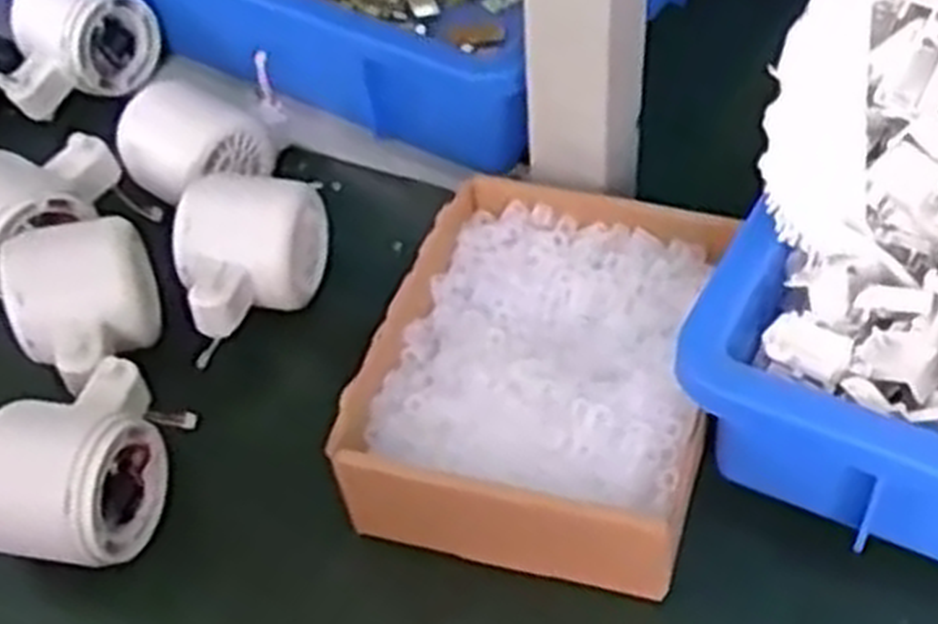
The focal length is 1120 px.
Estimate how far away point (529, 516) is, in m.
0.441
